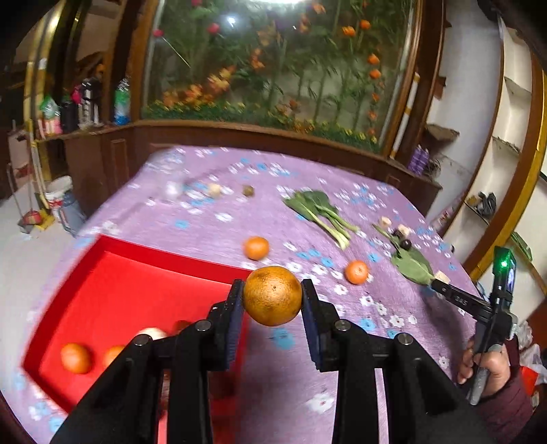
the orange seen at 272,292 or the red tray in front	orange
camera-to-purple cloth seen at 287,400 distance (inches)	6
